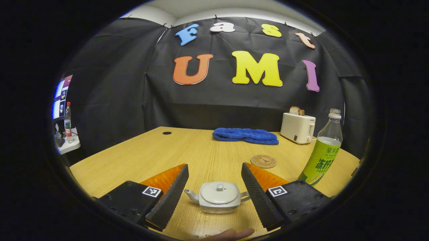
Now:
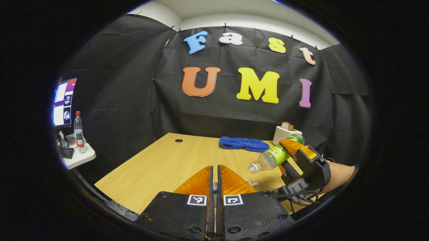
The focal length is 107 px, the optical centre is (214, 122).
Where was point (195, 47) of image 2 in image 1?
[186, 38]
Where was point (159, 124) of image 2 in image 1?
[151, 118]
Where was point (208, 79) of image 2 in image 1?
[200, 65]
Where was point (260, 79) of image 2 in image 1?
[257, 61]
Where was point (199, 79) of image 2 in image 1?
[191, 67]
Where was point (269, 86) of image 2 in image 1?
[269, 68]
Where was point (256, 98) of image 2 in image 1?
[255, 81]
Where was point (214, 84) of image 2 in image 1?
[206, 70]
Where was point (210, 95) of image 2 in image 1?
[202, 82]
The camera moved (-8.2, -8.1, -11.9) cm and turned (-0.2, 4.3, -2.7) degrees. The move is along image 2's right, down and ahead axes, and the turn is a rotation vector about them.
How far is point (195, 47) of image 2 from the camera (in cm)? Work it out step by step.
Match in image 1: (186, 38)
Lens distortion: too large to triangulate
Depth by eye: about 77.7 cm
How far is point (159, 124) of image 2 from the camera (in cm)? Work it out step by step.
Match in image 1: (151, 118)
Lens distortion: too large to triangulate
Depth by eye: about 84.6 cm
